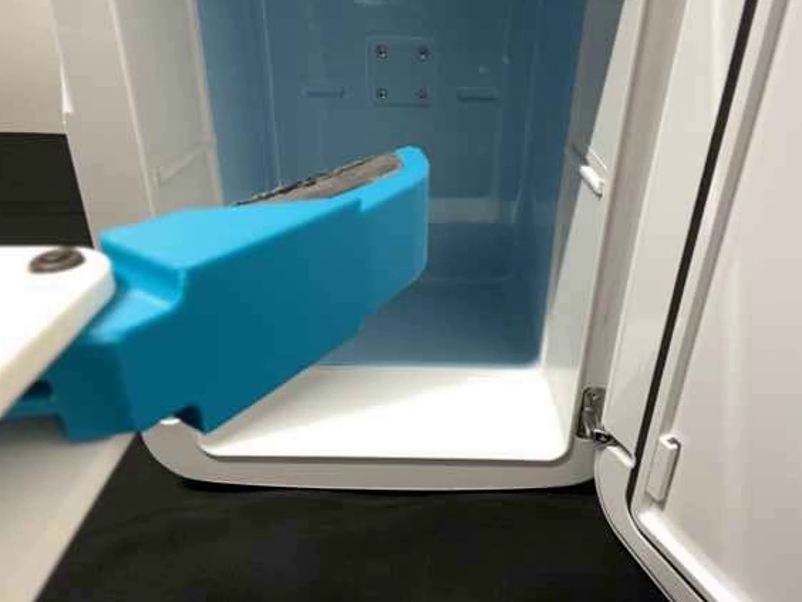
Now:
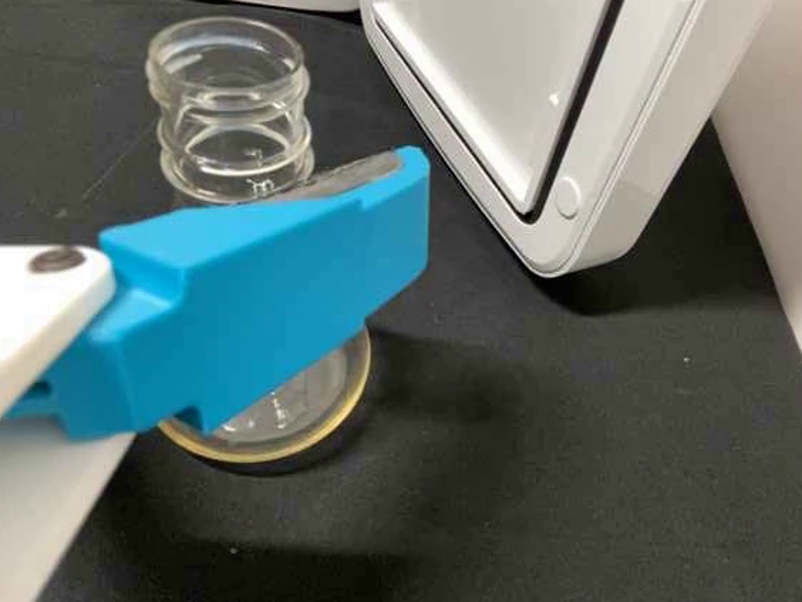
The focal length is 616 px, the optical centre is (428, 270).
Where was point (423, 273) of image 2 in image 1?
out of view
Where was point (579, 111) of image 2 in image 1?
out of view
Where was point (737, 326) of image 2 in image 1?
out of view
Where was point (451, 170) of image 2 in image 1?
out of view
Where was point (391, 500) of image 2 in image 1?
out of view
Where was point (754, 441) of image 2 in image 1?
out of view
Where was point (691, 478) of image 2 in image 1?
out of view
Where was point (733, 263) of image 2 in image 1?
out of view
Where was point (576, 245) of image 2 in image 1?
out of view
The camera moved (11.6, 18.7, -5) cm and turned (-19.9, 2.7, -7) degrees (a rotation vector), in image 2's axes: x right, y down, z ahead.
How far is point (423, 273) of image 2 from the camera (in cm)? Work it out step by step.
In image 1: out of view, so can't triangulate
Depth: about 27.6 cm
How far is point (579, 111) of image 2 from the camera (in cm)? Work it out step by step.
In image 1: out of view, so can't triangulate
Depth: about 22.8 cm
